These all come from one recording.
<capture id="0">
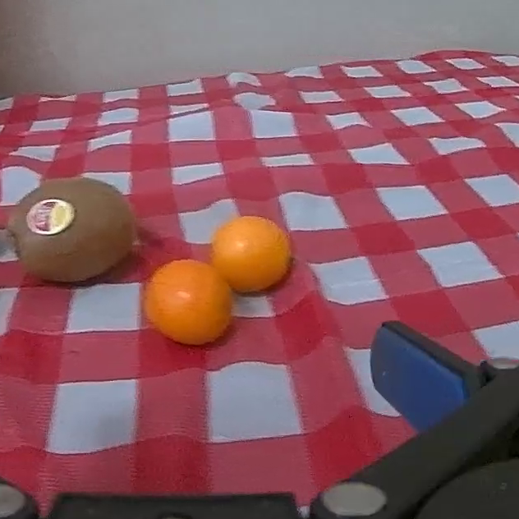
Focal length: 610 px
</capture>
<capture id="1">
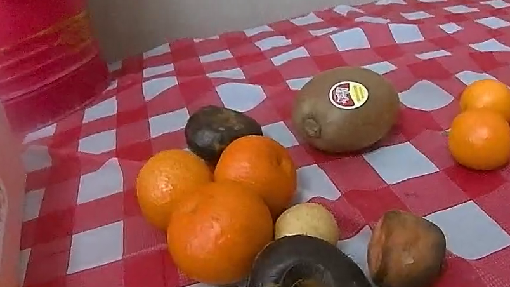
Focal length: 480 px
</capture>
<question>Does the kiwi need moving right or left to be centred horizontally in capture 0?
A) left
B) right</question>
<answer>B</answer>
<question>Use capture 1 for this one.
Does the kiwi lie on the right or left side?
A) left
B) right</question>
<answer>B</answer>
